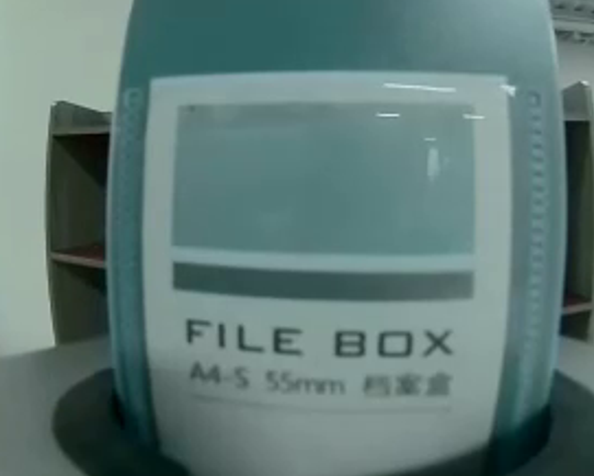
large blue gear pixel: Not in frame
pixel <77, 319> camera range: 581 millimetres
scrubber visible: Nope
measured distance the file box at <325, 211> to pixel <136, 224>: 38 millimetres
